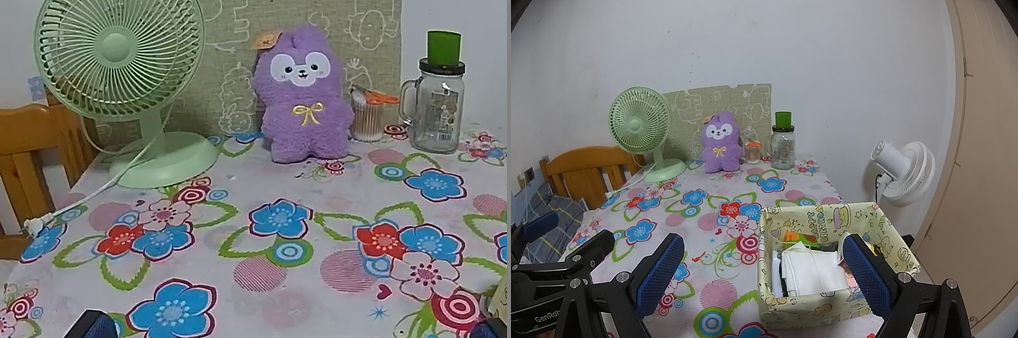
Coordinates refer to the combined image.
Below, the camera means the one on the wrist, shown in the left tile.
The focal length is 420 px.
**Question:** Planning a pinch grasp: is the purple plush toy at (x=303, y=95) narrower than the 0.085 m finger gap? Reply YES or NO.
**Answer:** NO

**Question:** The purple plush toy at (x=303, y=95) and the flowered tablecloth at (x=286, y=305): which of them is farther from the lens?
**Answer:** purple plush toy

**Question:** Depth estimate for the green cap at (x=444, y=48), please. Answer in meters. A rough figure will do. Leave out the unit.
**Answer:** 0.57

